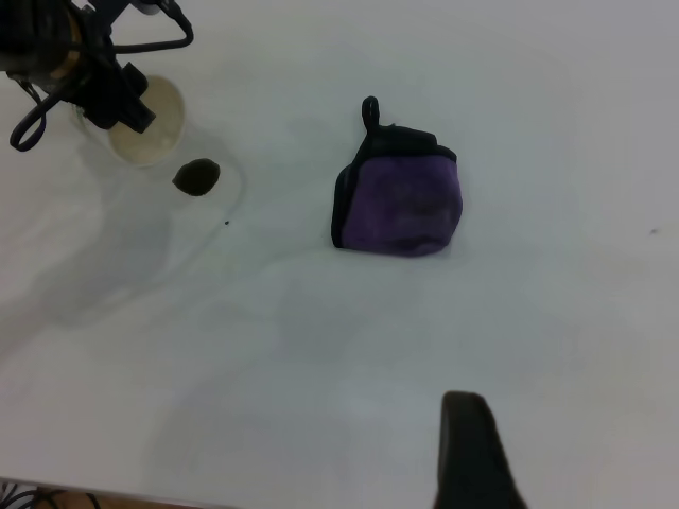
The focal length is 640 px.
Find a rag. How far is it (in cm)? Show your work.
Location: (403, 203)
Endpoints: (344, 168), (462, 207)
Span in the image = sqrt((462 - 344)**2 + (207 - 168)**2) = 124 px
True span ~ 11.3 cm
Depth = focal length * true span / span in the image = 640 * 11.3 / 124 = 58.3 cm
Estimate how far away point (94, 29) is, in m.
0.456
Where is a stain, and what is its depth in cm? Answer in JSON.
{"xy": [198, 176], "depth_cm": 61.9}
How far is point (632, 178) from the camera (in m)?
0.575
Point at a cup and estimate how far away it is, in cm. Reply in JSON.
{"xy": [163, 134], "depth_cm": 61.3}
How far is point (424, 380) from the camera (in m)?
0.497
